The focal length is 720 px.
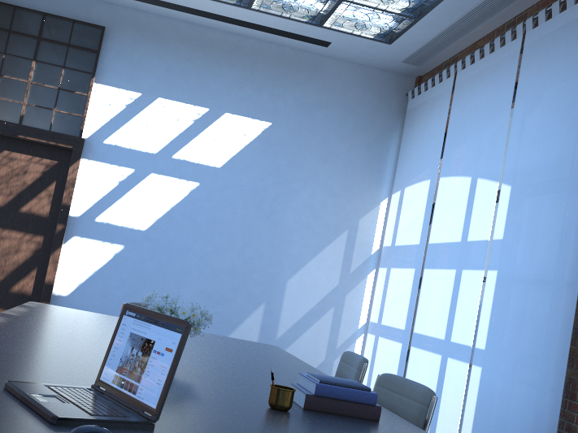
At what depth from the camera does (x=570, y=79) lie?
5.27 meters

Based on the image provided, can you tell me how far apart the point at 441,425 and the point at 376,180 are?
3.26 metres

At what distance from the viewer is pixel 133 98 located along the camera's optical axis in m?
7.94

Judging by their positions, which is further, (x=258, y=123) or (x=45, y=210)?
(x=258, y=123)

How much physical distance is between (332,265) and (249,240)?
102 cm

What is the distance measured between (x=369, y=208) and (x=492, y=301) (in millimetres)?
2950

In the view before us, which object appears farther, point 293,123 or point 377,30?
point 293,123

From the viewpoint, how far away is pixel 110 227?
25.6 feet

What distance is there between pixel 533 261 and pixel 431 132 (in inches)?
107

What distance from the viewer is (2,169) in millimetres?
7642

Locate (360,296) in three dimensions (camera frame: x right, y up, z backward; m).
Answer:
(0.82, -0.93, -8.37)

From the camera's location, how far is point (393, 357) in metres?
7.37

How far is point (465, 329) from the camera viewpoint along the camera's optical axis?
600cm

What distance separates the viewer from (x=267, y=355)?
4439mm

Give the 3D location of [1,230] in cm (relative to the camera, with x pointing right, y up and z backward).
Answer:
(-310, -15, -760)

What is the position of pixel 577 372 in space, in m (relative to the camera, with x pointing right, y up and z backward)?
(1.80, -0.98, -4.62)

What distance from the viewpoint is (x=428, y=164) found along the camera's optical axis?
7.54 meters

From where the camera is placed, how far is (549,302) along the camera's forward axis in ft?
16.2

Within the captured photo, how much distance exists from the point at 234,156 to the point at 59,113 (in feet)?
6.48

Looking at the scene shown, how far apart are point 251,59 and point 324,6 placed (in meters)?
1.43

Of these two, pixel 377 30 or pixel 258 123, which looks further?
pixel 258 123
